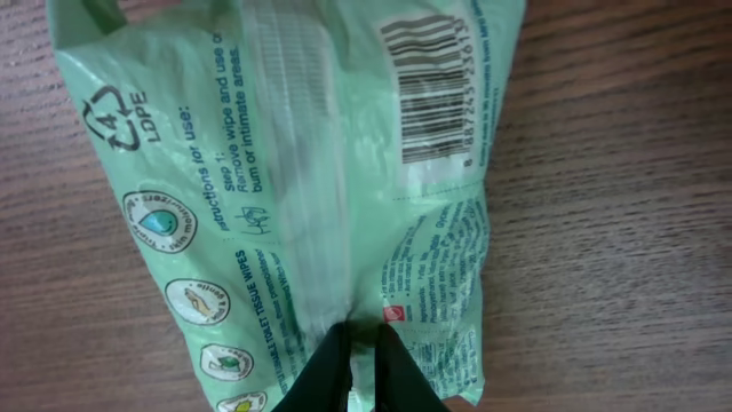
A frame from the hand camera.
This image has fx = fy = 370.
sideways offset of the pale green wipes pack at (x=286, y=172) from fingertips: left: 14 millimeters
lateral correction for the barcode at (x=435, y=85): right: 13 millimeters
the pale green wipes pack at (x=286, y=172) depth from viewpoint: 70 millimeters
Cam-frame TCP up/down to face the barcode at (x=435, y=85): up
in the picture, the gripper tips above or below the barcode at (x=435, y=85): below
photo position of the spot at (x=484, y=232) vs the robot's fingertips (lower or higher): higher
